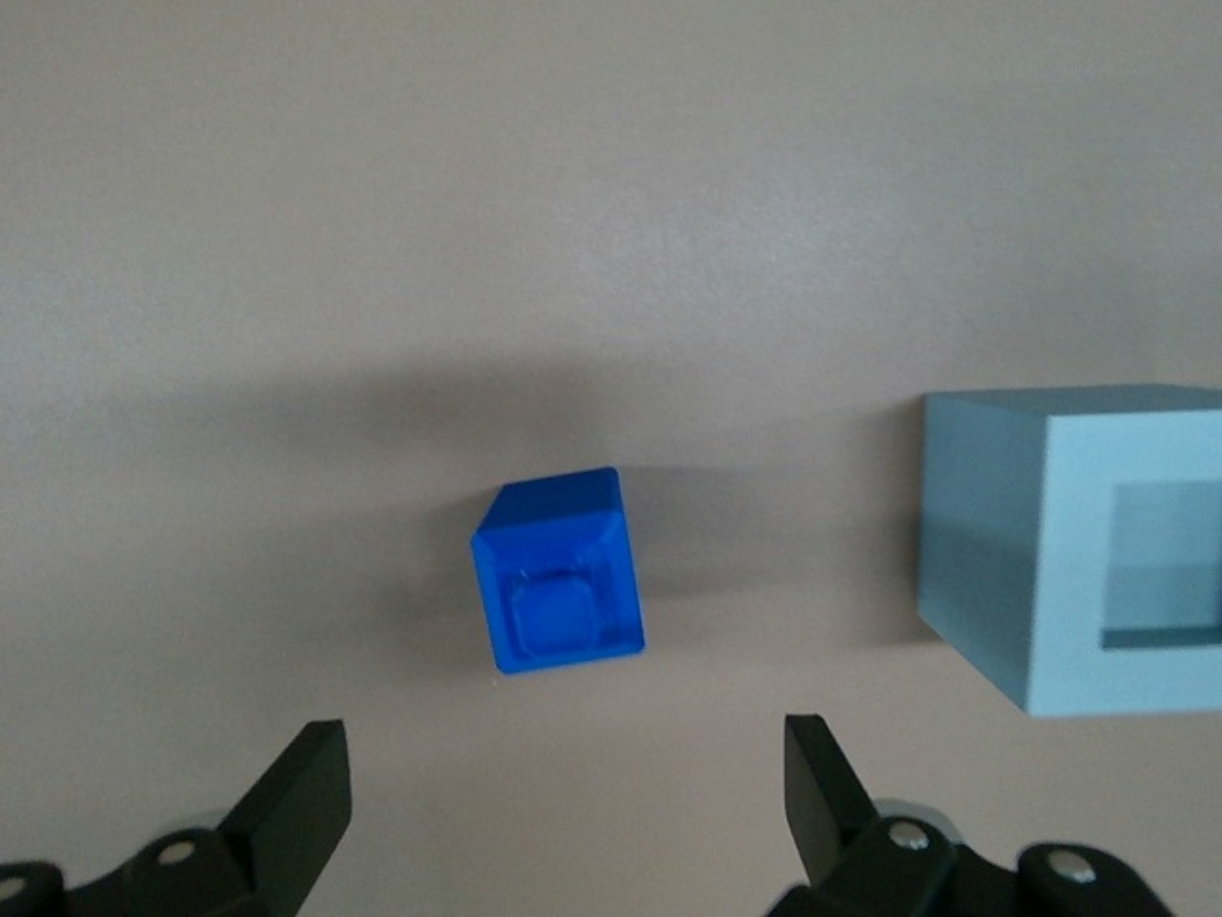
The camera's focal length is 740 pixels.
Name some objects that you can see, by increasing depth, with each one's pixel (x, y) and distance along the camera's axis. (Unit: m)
- light blue box: [1072, 539], 0.209 m
- blue cube: [554, 564], 0.213 m

